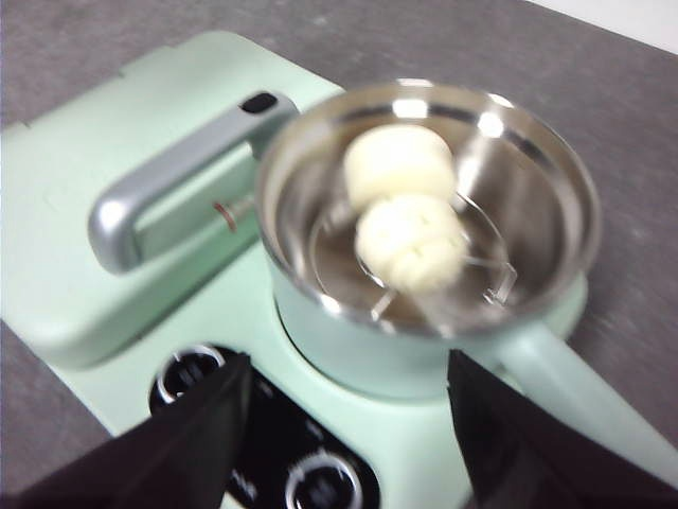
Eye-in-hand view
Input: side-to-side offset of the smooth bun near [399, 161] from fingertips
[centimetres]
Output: 2.7 centimeters to the right.
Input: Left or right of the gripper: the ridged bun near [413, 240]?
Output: Right.
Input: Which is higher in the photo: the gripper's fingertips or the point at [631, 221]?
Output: The point at [631, 221].
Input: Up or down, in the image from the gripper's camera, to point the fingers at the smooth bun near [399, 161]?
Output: Up.
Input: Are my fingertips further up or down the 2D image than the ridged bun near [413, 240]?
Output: Down.
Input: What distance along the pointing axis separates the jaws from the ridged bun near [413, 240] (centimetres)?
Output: About 10.5 centimeters.
